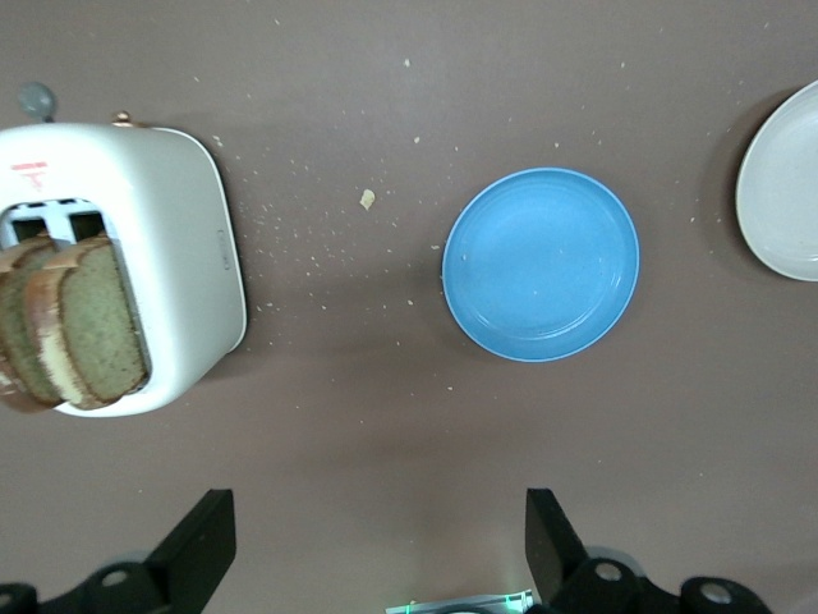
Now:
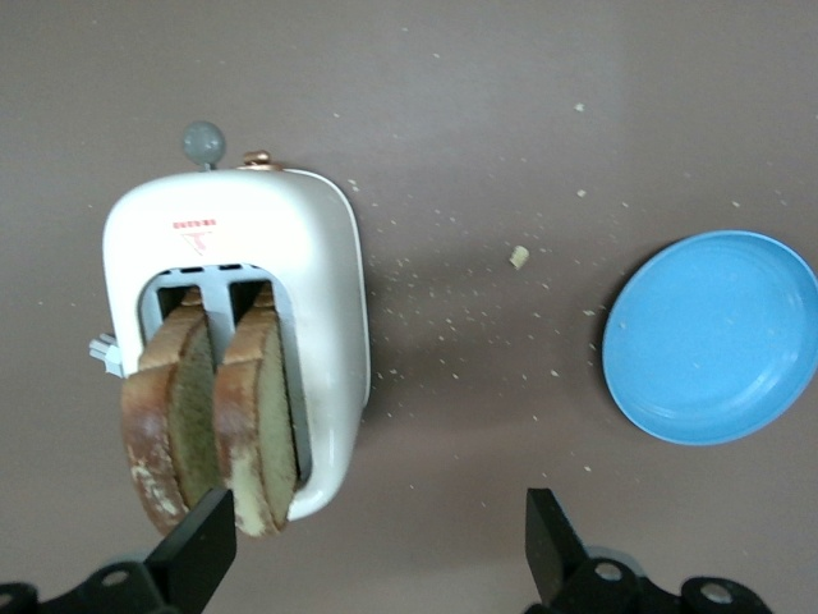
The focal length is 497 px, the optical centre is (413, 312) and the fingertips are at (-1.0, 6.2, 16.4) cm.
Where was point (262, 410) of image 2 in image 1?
[74, 305]
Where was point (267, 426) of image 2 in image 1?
[86, 320]
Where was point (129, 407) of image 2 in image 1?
out of view
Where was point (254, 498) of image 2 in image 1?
[65, 369]
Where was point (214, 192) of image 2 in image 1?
[44, 139]
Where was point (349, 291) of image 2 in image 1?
[192, 225]
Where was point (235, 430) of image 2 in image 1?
[40, 315]
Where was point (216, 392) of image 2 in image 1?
[27, 288]
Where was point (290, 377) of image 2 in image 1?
[128, 292]
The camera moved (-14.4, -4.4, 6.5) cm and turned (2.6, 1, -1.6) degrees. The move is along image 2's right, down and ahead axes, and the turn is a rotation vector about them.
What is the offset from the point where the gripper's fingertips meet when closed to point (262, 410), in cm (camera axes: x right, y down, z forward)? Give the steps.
Match in image 1: (74, 305)
Lens distortion: small
Without the rotation = (74, 305) rotated by (-2.6, -1, 1.6) degrees = (61, 318)
Disparity in x = 61 - 262 = -201 px
Pixels from centre = 61 - 413 = -352 px
Depth = (focal length * move right - pixels from centre * move ahead) / disparity = (497 * (-14.4) - (-352) * 6.5) / (-201) = (-7156.8 - (-2288)) / (-201) = -4868.8 / (-201) = 24.2 cm
Right of the camera = (x - centre x) * depth / focal length = (262 - 413) * 24.2 / 497 = -7.4 cm
Down from the camera = (y - centre y) * depth / focal length = (410 - 312) * 24.2 / 497 = 4.8 cm
From the fingertips = (right, down, depth) - fingertips = (-7.4, 4.8, 24.2) - (-1.0, 6.2, 16.4) = (-6.4, -1.4, 7.8) cm
If I closed now, would that point be between the fingertips? no
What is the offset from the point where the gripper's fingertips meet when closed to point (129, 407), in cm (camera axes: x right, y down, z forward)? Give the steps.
Match in image 1: out of view, so can't triangulate
Estimated depth ~ 22.0 cm
Right of the camera = (x - centre x) * depth / focal length = (129 - 413) * 22.0 / 497 = -12.6 cm
Down from the camera = (y - centre y) * depth / focal length = (407 - 312) * 22.0 / 497 = 4.2 cm
From the fingertips = (right, down, depth) - fingertips = (-12.6, 4.2, 22.0) - (-1.0, 6.2, 16.4) = (-11.6, -2.0, 5.6) cm
If I closed now, would that point be between the fingertips? no
